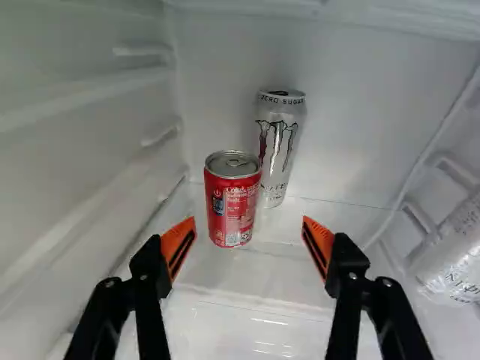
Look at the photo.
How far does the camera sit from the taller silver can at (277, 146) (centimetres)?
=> 20.4 centimetres
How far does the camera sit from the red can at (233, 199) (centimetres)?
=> 16.4 centimetres
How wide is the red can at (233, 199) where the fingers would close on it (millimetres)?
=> 51 millimetres
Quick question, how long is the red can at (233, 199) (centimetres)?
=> 11.0 centimetres
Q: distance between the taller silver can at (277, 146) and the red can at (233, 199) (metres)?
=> 0.085 metres
